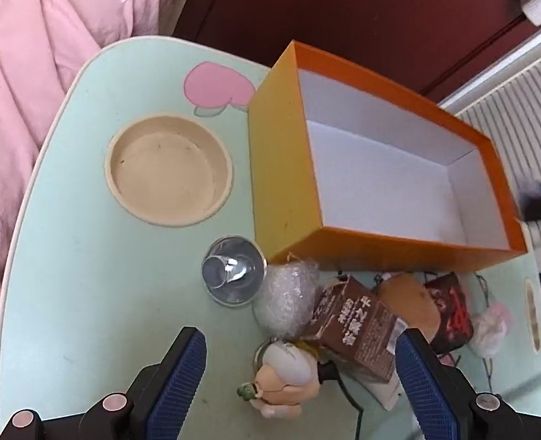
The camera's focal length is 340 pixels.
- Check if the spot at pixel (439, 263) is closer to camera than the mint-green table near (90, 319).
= no
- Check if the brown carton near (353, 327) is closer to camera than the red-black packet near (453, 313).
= yes
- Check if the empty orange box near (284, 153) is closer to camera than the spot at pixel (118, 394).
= no
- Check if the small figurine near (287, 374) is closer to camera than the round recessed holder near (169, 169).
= yes
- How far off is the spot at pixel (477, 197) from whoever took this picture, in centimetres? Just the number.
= 30.6
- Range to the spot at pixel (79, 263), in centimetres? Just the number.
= 15.2
